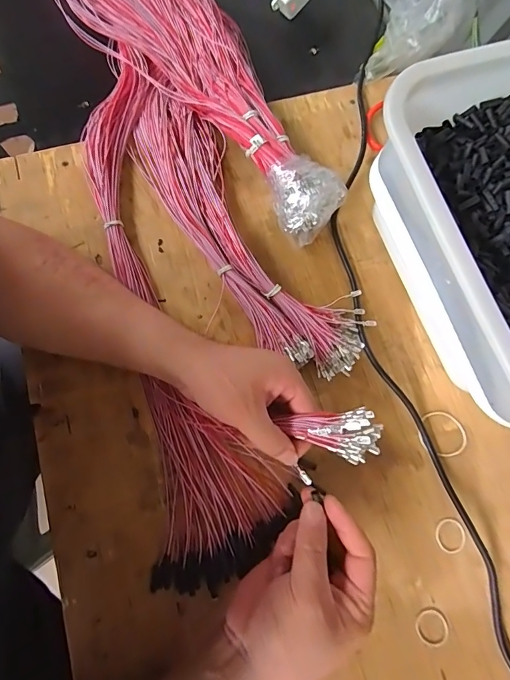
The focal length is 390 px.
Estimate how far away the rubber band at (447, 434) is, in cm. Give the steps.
Endpoints: (435, 410), (458, 456)
Physical size ≈ 5.2 cm
Size in pixels = √((458 - 435)² + (456 - 410)²) = 51 px
Depth = focal length × physical size / size in pixels = 390 × 5.2 / 51 = 39.8 cm
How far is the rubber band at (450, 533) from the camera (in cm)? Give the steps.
Endpoints: (450, 517), (450, 554)
Physical size ≈ 3.5 cm
Size in pixels = 554 - 517 = 37 px
Depth = focal length × physical size / size in pixels = 390 × 3.5 / 37 = 36.9 cm
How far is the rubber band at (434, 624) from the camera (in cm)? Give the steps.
Endpoints: (432, 606), (432, 647)
Physical size ≈ 3.7 cm
Size in pixels = 647 - 606 = 41 px
Depth = focal length × physical size / size in pixels = 390 × 3.7 / 41 = 35.2 cm
